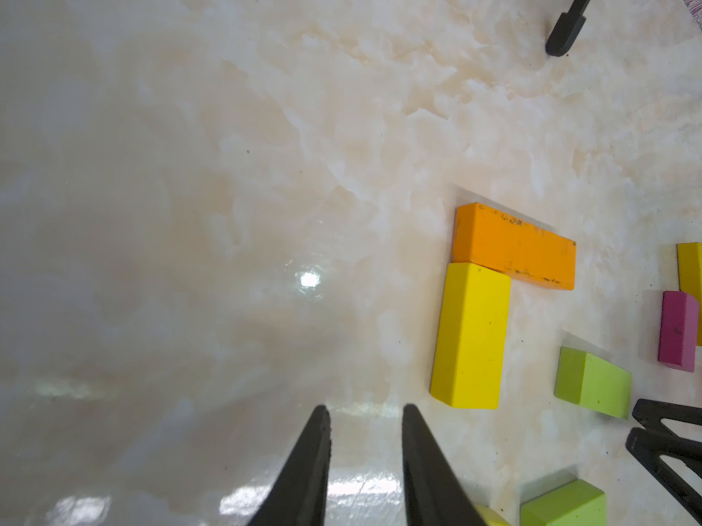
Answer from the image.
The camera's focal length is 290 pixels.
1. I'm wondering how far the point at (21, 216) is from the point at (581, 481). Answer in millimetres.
292 mm
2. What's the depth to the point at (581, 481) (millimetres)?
181 mm
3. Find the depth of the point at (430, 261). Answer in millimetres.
141 mm
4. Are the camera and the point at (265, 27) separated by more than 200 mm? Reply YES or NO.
NO
